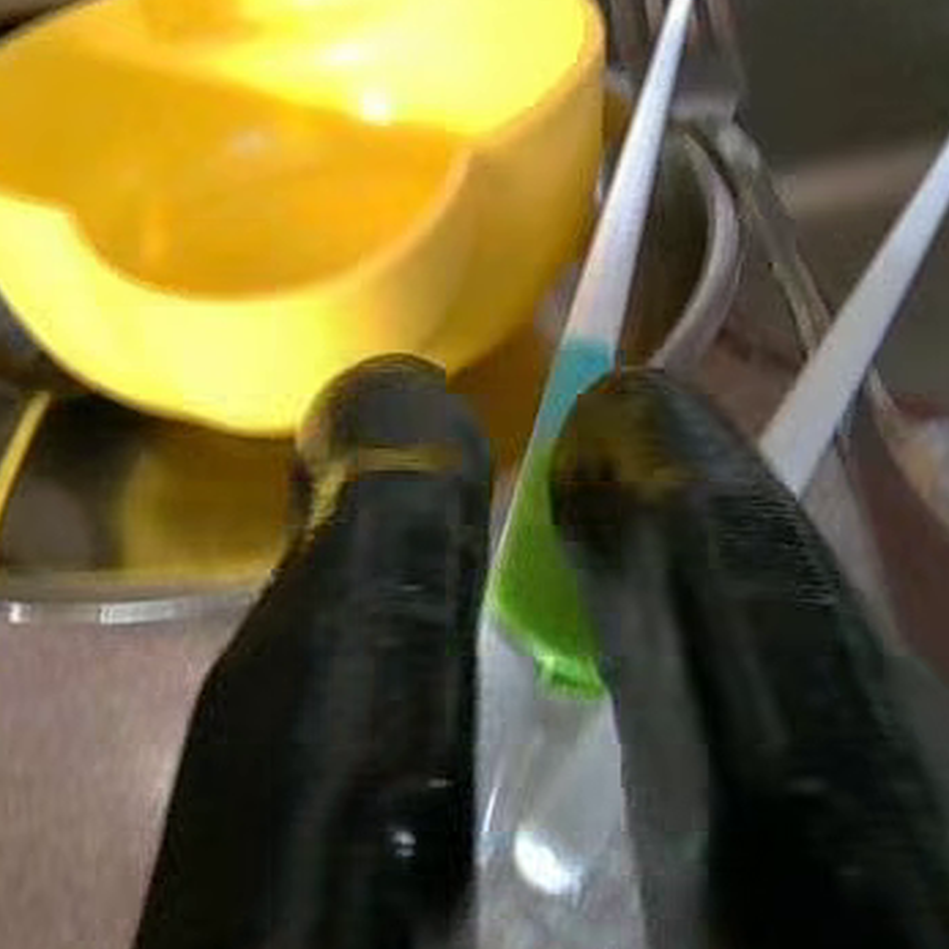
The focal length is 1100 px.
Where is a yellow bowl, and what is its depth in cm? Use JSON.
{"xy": [296, 157], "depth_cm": 22.6}
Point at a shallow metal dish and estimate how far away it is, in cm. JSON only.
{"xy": [127, 488], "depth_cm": 16.7}
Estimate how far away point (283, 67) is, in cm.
22.9
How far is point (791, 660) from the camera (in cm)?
6.1
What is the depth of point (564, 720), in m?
0.109
